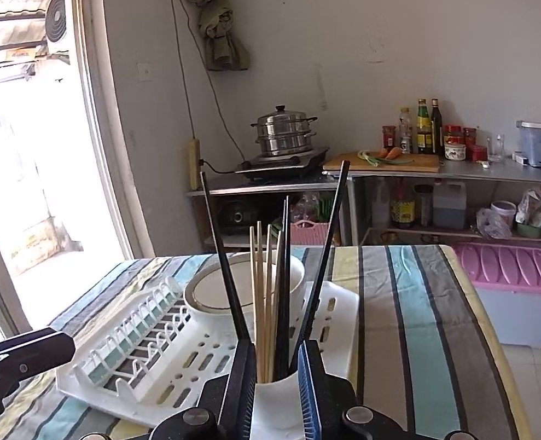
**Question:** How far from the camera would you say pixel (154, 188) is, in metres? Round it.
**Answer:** 1.4

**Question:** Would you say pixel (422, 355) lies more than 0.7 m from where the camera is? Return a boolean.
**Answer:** false

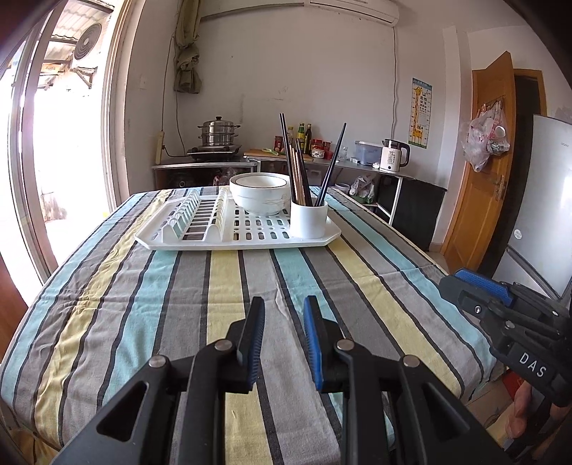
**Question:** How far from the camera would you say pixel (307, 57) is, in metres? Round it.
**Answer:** 1.3

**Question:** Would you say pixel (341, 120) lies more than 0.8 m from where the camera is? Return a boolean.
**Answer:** true

